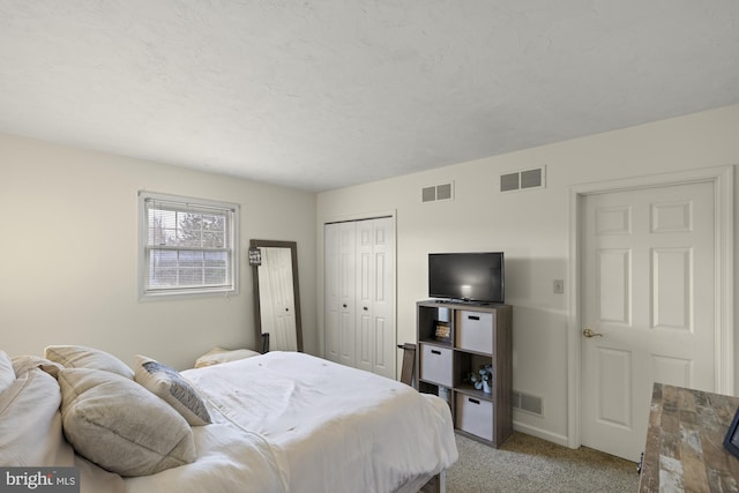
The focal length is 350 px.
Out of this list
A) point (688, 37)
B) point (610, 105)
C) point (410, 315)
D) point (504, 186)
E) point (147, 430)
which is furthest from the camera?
point (410, 315)

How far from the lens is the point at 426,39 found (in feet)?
5.14

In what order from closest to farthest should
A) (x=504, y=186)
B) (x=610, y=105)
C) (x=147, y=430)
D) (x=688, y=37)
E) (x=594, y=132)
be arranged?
1. (x=147, y=430)
2. (x=688, y=37)
3. (x=610, y=105)
4. (x=594, y=132)
5. (x=504, y=186)

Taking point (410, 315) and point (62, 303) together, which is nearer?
point (62, 303)

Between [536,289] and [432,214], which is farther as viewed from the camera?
[432,214]

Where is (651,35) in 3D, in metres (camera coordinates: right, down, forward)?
(1.23, -0.92, 1.52)

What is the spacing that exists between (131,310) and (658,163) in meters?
4.55

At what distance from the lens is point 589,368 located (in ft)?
9.31

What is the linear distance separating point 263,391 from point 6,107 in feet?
8.06

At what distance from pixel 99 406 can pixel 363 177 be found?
331cm

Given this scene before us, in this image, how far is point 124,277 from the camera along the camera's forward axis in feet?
10.7

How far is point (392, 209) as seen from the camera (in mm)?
4105

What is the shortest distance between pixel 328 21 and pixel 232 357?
3180 millimetres

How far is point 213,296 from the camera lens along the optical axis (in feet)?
12.7

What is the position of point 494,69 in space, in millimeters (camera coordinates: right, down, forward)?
(651, -919, 1811)

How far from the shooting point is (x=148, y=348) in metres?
3.38

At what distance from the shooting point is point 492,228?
3312 millimetres

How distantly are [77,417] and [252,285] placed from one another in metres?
3.06

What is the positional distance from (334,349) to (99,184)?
3198 millimetres

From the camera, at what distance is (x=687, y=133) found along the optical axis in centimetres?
238

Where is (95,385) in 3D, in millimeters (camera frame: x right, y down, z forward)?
(-1044, 527, 1325)

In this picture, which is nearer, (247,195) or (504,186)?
(504,186)

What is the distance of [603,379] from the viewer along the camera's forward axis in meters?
2.78
